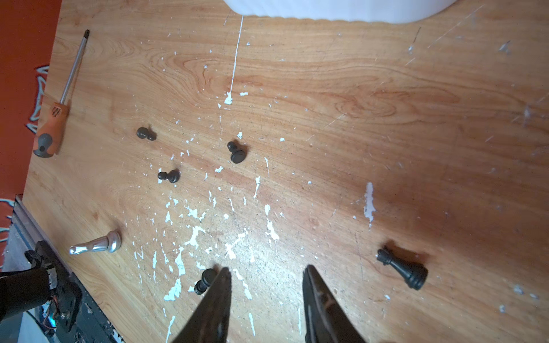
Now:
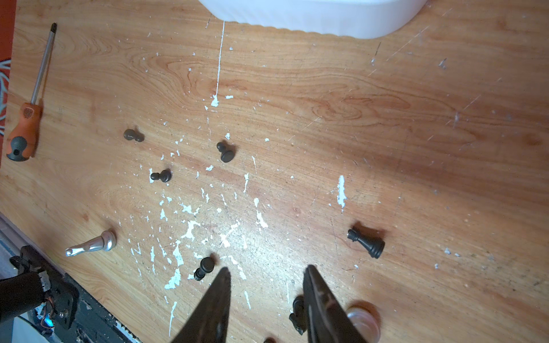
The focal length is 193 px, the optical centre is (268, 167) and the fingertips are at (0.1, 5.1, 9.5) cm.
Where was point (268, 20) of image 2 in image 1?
[290, 11]
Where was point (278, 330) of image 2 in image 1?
out of view
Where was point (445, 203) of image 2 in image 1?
[513, 223]
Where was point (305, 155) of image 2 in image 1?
[325, 158]
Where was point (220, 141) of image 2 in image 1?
[231, 140]
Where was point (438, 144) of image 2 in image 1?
[501, 147]
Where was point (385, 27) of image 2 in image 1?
[427, 8]
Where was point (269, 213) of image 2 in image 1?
[281, 223]
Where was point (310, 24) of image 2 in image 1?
[336, 9]
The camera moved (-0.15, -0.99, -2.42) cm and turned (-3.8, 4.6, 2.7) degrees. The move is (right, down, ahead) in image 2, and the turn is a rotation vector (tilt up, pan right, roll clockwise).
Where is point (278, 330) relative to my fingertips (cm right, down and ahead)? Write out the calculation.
In image 1: out of view, so can't triangulate
Depth ≈ 21.1 cm
Right of the camera ≈ 1.1 cm
Down from the camera ≈ 16.7 cm
Offset = (right, down, depth) - fingertips = (1.1, 16.7, 21.1) - (0.1, 5.1, 9.5) = (1.0, 11.6, 11.6) cm
If I closed now, would that point be between the fingertips? no
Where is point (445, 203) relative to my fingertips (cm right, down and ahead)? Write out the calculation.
In image 1: (513, 223)
Lens distortion: small
Without the rotation = (513, 223) rotated by (3.8, -4.6, -2.7) degrees = (475, 195)
Disparity in x = 475 - 445 = 30 px
Pixels from centre = 475 - 268 = 207 px
Depth = (focal length × move right - pixels from centre × move ahead) / disparity = (193 × (-0.15) - 207 × (-2.42)) / 30 = (-28.95 - (-500.94)) / 30 = 471.99 / 30 = 15.7 cm
Right of the camera ≈ 14.5 cm
Down from the camera ≈ 2.7 cm
Offset = (right, down, depth) - fingertips = (14.5, 2.7, 15.7) - (0.1, 5.1, 9.5) = (14.4, -2.4, 6.2) cm
If I closed now, would that point be between the fingertips? no
